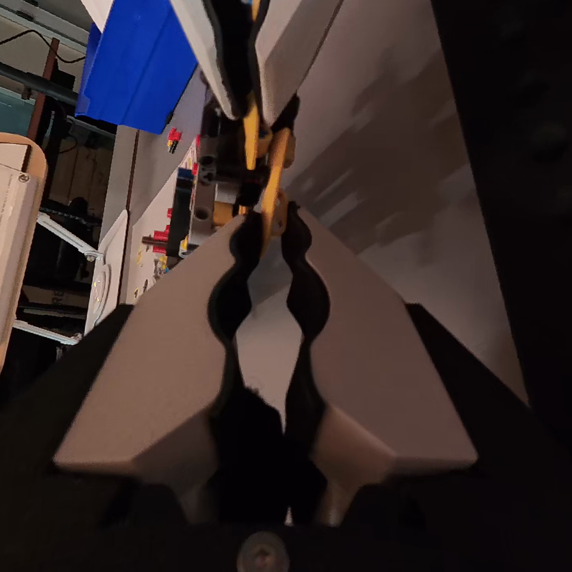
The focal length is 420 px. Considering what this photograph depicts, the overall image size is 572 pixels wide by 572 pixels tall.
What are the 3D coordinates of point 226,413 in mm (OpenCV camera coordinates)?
(-11, 22, 74)

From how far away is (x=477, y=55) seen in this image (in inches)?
5.72

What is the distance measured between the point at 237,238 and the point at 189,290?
0.025m

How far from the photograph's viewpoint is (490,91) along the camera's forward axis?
139mm

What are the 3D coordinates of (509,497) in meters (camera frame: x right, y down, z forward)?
(0.032, 0.030, 0.063)

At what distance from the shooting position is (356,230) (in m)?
0.207

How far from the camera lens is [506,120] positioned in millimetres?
132

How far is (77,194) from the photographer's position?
3907 millimetres

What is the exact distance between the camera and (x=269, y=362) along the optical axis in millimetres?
245

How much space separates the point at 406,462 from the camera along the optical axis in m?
0.066

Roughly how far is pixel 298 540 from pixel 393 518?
1.4cm

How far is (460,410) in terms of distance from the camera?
0.075 m

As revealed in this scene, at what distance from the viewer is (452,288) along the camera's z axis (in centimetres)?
15.9

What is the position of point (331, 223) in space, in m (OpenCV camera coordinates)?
(0.024, -0.034, 0.224)
